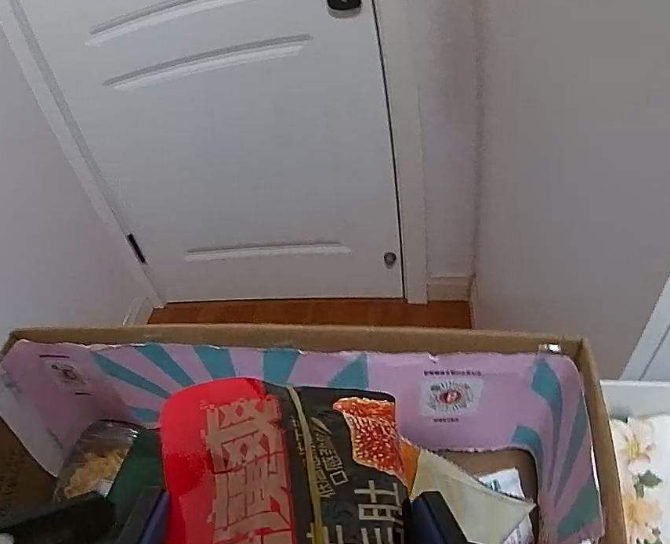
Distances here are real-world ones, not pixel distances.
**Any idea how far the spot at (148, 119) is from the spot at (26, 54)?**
The vector from the spot at (148, 119) to the spot at (26, 54) has a length of 36 centimetres.

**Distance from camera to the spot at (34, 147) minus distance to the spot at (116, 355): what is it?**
Depth-wise, the spot at (34, 147) exceeds the spot at (116, 355) by 74 centimetres.

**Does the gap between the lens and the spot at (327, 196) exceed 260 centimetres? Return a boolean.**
false

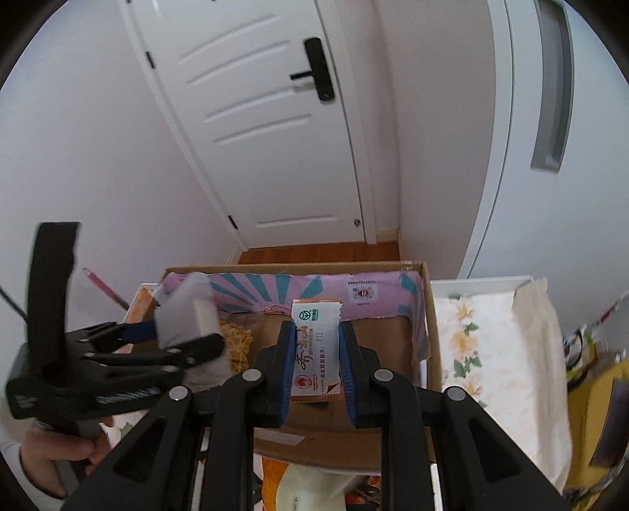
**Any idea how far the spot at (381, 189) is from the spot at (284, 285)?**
The vector from the spot at (381, 189) to the spot at (284, 285) has a length of 97 centimetres.

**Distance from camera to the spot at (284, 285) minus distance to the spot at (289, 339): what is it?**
Depth-wise, the spot at (284, 285) exceeds the spot at (289, 339) by 15 centimetres.

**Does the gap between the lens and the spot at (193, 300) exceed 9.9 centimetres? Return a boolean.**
true

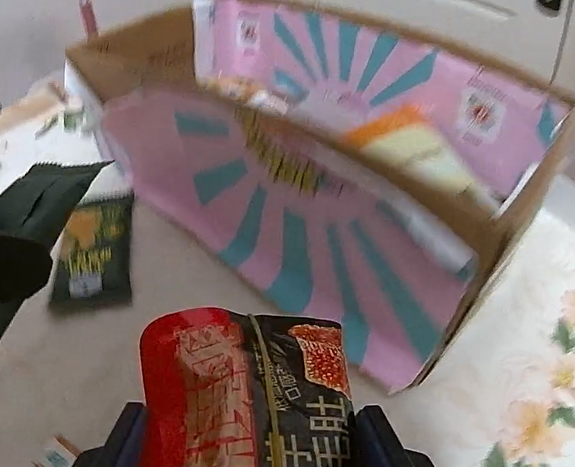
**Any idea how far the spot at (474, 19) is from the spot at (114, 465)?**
The vector from the spot at (474, 19) to the spot at (114, 465) has a length of 117 centimetres.

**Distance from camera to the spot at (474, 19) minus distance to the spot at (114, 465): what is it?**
Depth-wise, the spot at (474, 19) exceeds the spot at (114, 465) by 83 centimetres.

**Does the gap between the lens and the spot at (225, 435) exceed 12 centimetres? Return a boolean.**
false

